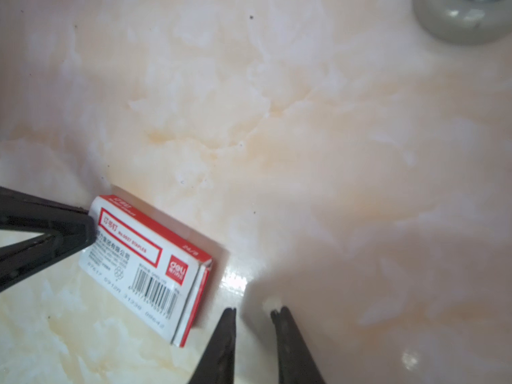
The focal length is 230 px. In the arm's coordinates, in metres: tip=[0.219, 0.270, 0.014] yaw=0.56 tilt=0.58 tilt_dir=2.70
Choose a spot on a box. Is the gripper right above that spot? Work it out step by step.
Box: at (143, 258)
Where the gripper would land: (256, 315)
Error right in the picture ≈ -0.051 m
Error up in the picture ≈ 0.022 m
Picture right, in the arm's axes = (cos(yaw), sin(yaw)) = (cos(0.56), sin(0.56)) = (0.847, 0.531)
Picture up, in the arm's axes = (-sin(yaw), cos(yaw)) = (-0.531, 0.847)
Move = error right × picture right + error up × picture up = -0.051 × (0.847, 0.531) + 0.022 × (-0.531, 0.847) = (-0.055, -0.008) m
Target = tip + move = (0.219, 0.270) + (-0.055, -0.008) = (0.164, 0.262) m
Distance to move = √((-0.055)² + (-0.008)²) = 0.056 m
Lined up (within 0.02 m)? 0.056 ≥ 0.02, so no
